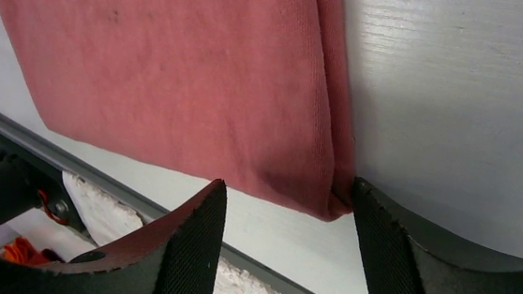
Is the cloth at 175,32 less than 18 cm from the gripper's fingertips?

Yes.

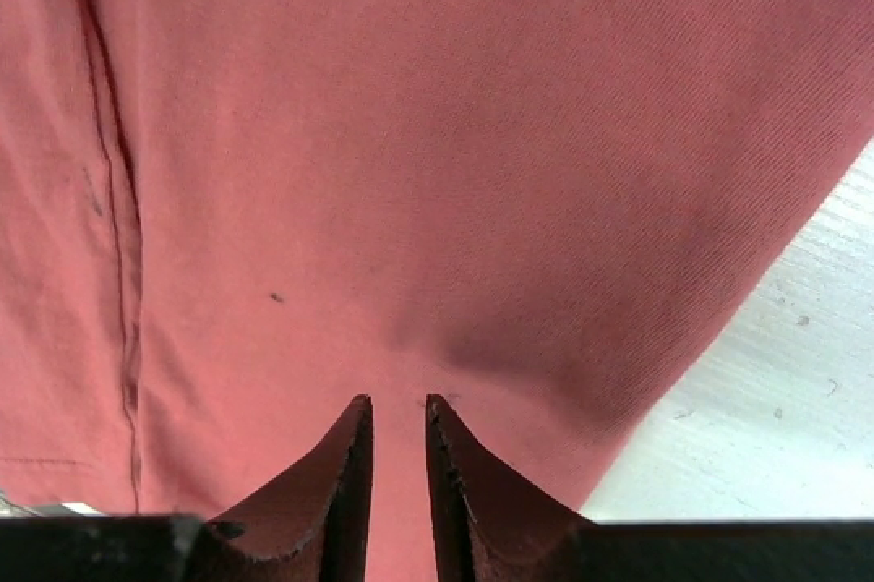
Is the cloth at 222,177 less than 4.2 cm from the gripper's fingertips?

No.

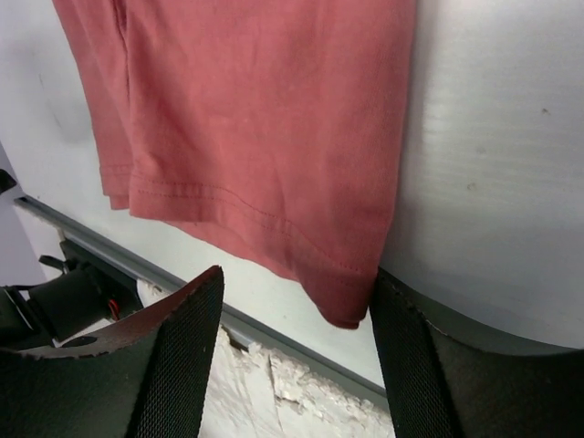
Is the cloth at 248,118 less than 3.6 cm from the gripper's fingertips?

No.

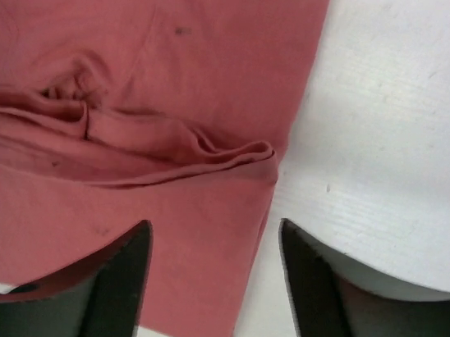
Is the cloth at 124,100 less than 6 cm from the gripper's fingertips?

No.

